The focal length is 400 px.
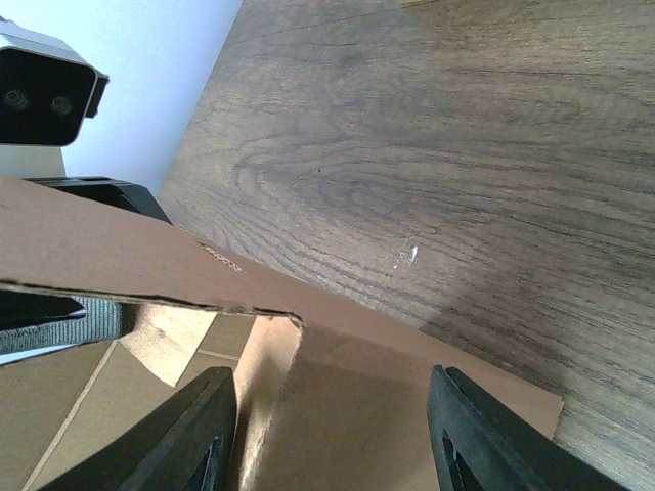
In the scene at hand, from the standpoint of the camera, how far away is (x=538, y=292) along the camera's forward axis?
223 millimetres

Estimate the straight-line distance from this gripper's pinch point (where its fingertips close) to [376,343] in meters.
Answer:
0.021

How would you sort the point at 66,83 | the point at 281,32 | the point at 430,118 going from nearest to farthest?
1. the point at 66,83
2. the point at 430,118
3. the point at 281,32

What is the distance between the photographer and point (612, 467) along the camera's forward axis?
180 mm

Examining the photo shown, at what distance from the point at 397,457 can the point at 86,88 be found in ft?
0.646

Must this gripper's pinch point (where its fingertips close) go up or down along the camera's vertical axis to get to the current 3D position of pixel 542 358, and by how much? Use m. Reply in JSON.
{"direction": "down", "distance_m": 0.026}

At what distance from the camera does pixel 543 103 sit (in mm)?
252

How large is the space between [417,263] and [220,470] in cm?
21.7

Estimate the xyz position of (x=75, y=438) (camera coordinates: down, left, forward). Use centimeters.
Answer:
(7.6, 9.8, 15.5)

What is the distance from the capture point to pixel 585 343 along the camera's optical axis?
0.658 ft

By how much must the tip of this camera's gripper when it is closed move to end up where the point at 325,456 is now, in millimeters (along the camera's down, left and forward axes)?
(19, 1, 4)

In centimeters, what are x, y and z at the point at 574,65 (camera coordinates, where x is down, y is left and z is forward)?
(-11.2, -15.5, 24.5)

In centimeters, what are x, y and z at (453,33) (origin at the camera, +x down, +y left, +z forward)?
(-17.2, -10.4, 32.0)

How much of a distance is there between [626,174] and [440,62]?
0.169 m

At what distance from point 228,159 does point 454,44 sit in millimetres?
309

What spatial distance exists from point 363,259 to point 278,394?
23.1 cm

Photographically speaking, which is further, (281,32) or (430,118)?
(281,32)

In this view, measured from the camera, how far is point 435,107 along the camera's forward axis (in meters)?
0.311

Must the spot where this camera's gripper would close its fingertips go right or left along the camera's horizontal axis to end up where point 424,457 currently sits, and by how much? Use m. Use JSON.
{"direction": "right", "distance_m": 0.030}

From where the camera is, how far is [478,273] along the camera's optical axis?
24.9 centimetres

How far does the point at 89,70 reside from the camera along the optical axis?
17.5cm

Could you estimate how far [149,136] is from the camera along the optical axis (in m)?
0.674

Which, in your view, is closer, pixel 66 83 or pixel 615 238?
pixel 66 83

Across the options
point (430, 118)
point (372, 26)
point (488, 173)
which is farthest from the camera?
point (372, 26)

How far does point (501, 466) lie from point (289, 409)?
0.151ft

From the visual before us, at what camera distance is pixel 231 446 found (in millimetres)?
93

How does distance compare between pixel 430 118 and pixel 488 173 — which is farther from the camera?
pixel 430 118
